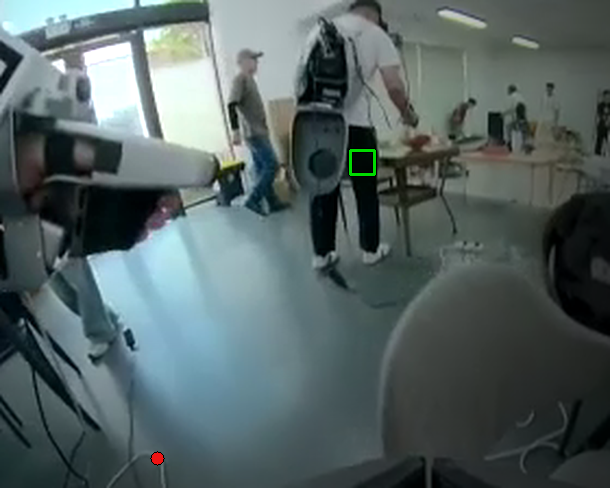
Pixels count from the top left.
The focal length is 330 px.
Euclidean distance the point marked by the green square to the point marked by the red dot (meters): 1.73
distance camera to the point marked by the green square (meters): 1.91
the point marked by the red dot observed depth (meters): 1.14
